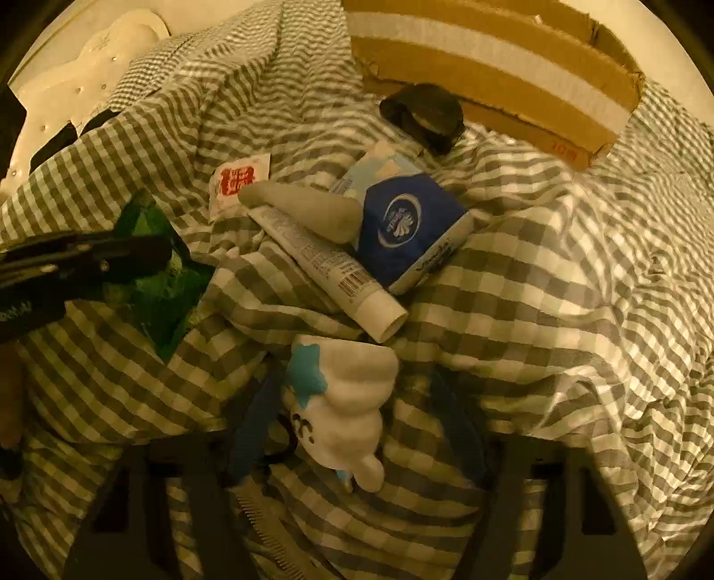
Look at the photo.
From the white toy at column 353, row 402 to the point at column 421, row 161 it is 189 millimeters.
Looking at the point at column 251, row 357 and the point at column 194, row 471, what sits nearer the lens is the point at column 194, row 471.
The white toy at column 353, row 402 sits 99 millimeters from the camera.
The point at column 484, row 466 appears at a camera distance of 65 millimeters.
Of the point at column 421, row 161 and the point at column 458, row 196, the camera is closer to the point at column 458, row 196.
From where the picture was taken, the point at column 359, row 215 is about 137 millimeters away.
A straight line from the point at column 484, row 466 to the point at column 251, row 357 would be 120 millimeters long.
